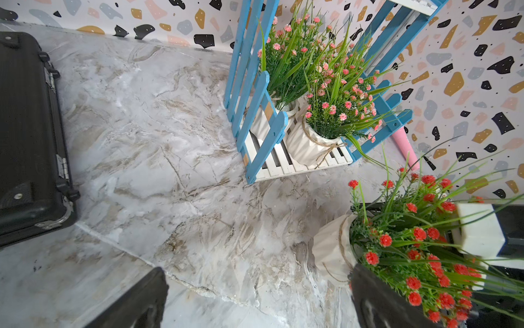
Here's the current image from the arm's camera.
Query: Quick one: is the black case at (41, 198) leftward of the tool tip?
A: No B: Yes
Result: B
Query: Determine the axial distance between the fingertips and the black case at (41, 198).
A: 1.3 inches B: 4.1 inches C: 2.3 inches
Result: B
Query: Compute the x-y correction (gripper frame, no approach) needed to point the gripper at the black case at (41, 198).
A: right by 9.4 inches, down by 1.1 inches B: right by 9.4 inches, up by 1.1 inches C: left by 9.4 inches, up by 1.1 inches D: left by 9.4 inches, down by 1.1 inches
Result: D
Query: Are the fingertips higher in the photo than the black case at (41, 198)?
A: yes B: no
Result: B
